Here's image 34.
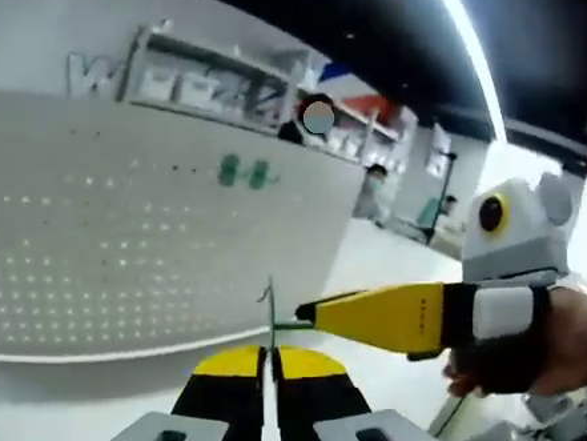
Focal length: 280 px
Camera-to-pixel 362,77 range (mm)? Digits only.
4169
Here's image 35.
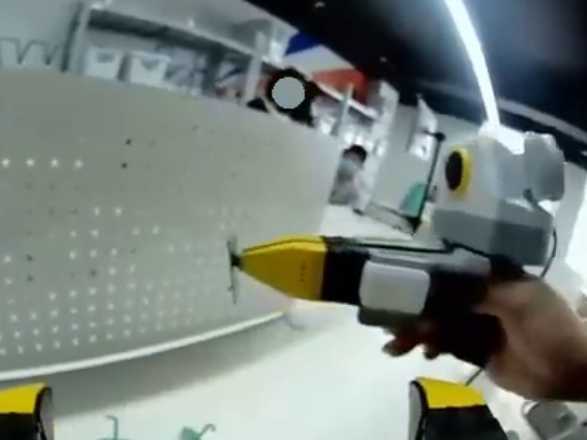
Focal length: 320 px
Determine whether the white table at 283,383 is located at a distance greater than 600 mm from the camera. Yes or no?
No.
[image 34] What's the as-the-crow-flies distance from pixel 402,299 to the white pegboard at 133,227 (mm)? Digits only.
313
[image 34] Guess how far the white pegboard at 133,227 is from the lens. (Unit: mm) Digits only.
305
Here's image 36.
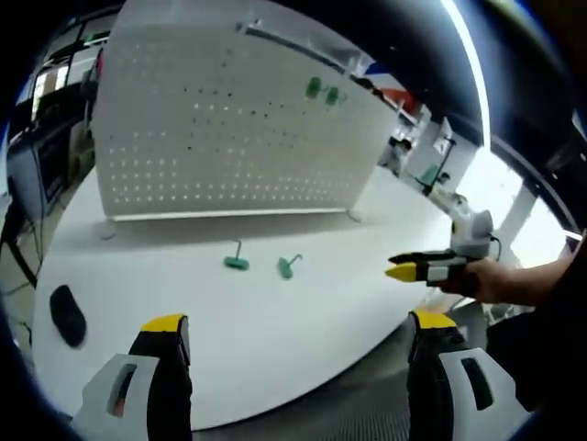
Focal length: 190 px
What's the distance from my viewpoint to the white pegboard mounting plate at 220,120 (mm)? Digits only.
283
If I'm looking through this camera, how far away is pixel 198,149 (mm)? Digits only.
297
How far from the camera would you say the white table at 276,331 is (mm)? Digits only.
258
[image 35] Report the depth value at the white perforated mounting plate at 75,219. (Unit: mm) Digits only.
272
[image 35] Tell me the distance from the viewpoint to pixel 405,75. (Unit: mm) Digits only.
4401
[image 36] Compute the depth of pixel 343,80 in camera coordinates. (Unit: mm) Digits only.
328
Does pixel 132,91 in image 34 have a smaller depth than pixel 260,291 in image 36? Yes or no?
No.
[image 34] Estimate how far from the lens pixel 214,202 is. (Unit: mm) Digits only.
372
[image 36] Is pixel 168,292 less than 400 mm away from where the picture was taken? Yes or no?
Yes.
